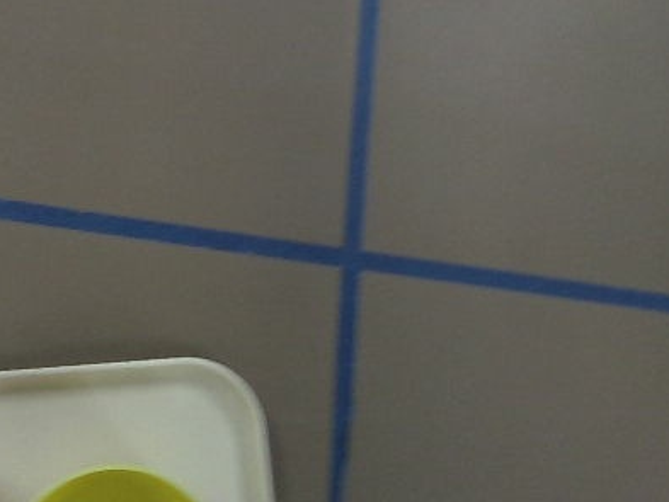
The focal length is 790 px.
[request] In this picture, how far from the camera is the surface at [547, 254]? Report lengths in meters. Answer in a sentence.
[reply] It's about 0.413 meters away.
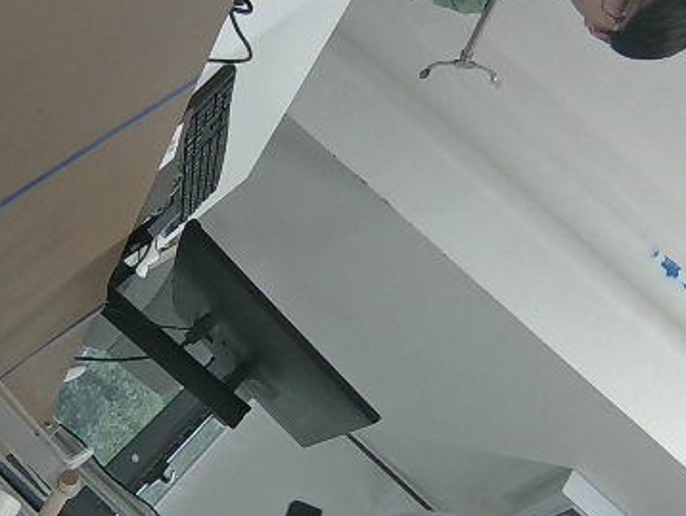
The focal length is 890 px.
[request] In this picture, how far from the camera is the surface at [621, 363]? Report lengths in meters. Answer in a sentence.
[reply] It's about 2.489 meters away.
